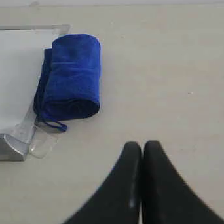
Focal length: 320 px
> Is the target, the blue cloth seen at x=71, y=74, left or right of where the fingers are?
left
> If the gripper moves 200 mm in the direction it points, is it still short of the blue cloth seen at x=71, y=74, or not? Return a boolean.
True
